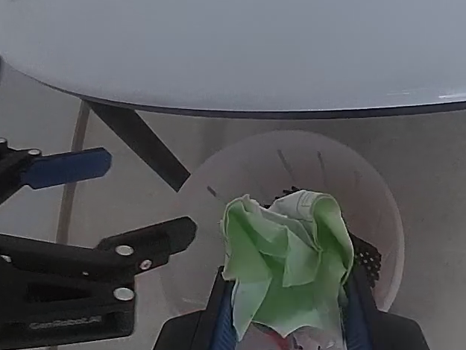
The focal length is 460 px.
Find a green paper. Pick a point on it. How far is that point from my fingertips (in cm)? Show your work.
Where the fingertips would meet: pixel (290, 296), depth ≈ 12.9 cm
Green paper: pixel (290, 252), depth ≈ 11.6 cm
Forward = object depth - fingertip depth = 11.6 - 12.9 = -1.3 cm
Right of the fingertips ≈ 0.0 cm
Down from the fingertips ≈ -1.5 cm
Straight-line distance = √(forward² + right² + down²) = √((-1.3)² + 0.0² + (-1.5)²) = 2.0 cm
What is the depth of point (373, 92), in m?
0.244
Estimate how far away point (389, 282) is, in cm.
45.1
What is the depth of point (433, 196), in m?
0.958
